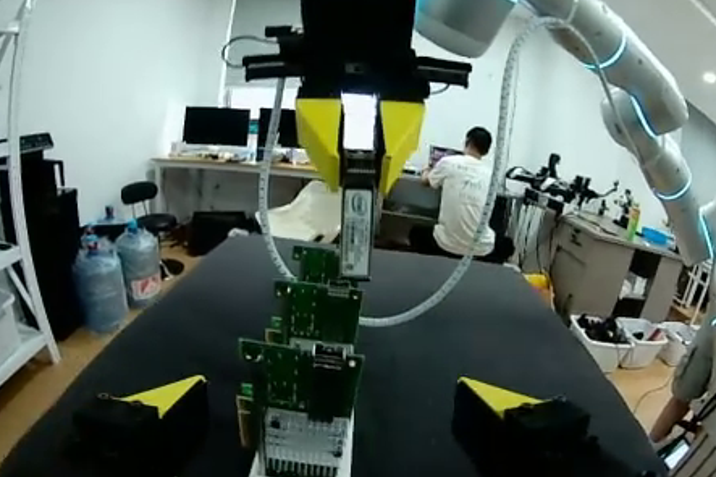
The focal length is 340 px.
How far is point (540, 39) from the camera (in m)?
2.27
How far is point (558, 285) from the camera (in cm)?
183.1
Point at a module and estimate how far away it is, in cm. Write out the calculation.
Position in the image: (299, 395)
Edges: (249, 365), (362, 365)
Apparent span = 362 - 249 = 113 px
Real span ~ 6.0 cm
Distance = focal length * real span / apparent span = 340 * 6.0 / 113 = 18.1 cm
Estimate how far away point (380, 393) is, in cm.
34.2
